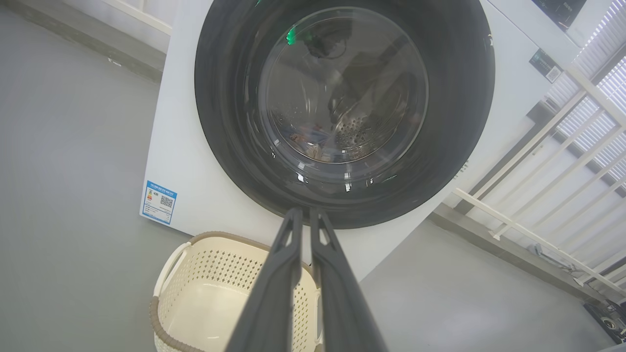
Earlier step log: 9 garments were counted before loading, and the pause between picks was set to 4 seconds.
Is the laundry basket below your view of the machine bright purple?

No, it's cream with a brownish rim.

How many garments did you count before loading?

You counted 9 garments before loading.

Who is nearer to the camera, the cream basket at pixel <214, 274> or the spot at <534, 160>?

the cream basket at pixel <214, 274>

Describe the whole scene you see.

Your gripper is pointed toward a white front-loading washing machine with a round, dark-rimmed door. A cream, perforated basket with a brownish rim sits on the grey floor in front of it. White railings stand off to the right.

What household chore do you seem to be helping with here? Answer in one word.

Laundry

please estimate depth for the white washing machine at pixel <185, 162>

475 mm

